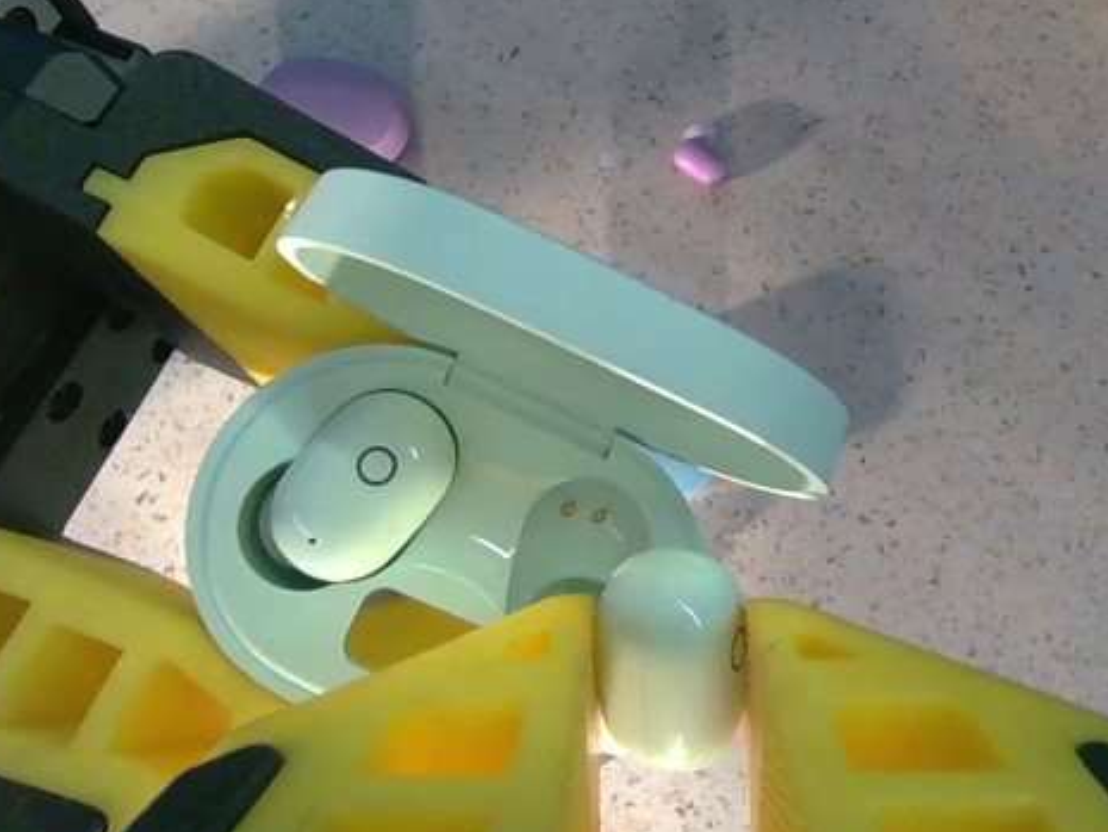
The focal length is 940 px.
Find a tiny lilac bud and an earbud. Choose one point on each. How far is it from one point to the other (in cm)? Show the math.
Tiny lilac bud: at (699, 160), depth: about 36.2 cm
Earbud: at (670, 656), depth: about 8.4 cm
Gap in the image plane: about 8.7 cm
Depth gap = 36.2 - 8.4 = 27.8 cm
Straight-line distance = sqrt(gap in the image plane^2 + depth gap^2) = sqrt(8.7^2 + 27.8^2) = 29.1 cm
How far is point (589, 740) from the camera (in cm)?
7.2
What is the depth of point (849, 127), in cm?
37.6
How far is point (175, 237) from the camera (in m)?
0.108
